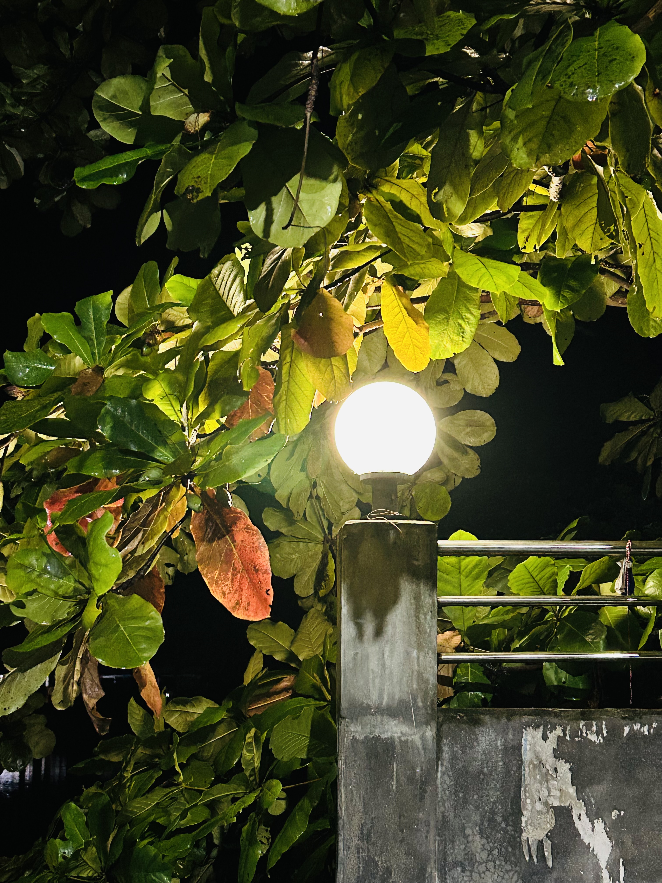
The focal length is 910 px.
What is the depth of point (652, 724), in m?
2.244
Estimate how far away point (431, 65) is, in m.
1.312
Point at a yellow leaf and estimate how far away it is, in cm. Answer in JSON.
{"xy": [404, 327], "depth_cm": 180.2}
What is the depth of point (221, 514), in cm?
170.5
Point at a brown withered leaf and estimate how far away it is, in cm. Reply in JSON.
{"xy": [233, 559], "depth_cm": 168.6}
